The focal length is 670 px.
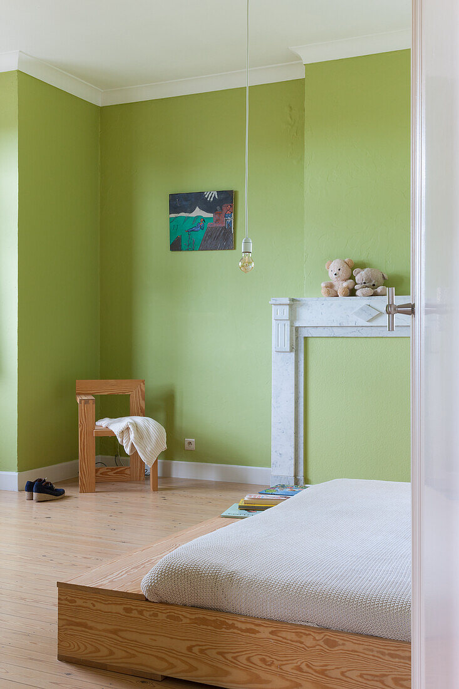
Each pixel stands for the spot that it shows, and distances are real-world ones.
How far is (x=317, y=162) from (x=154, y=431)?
2121mm

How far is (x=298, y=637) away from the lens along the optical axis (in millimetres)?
1669

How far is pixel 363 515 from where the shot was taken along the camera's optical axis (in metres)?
2.33

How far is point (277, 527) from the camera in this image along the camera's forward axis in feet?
7.09

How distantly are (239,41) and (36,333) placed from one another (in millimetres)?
2440

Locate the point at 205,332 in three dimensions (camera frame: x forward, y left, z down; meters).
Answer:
(5.07, 0.18, -0.09)

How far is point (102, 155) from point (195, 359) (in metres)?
1.86

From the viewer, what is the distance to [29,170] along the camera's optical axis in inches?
187

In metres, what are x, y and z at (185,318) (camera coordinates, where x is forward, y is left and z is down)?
(5.14, 0.34, -0.20)

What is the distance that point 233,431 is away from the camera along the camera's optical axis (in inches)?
196

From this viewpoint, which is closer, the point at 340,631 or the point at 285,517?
the point at 340,631

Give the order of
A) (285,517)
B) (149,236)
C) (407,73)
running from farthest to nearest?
(149,236), (407,73), (285,517)

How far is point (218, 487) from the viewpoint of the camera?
4.70 m

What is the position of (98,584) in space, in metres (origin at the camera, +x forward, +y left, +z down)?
(1.96, 0.38, 0.70)

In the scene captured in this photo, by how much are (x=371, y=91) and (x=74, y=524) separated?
326 centimetres

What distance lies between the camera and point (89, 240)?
536 centimetres

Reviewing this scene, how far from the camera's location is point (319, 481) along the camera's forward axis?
438cm

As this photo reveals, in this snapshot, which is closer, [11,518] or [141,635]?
[141,635]

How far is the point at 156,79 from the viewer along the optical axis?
5133mm

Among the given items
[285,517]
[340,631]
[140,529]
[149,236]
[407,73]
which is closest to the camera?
[340,631]

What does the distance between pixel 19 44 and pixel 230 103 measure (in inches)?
59.7

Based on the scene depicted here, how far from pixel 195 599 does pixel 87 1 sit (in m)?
3.49

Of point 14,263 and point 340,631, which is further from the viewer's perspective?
point 14,263
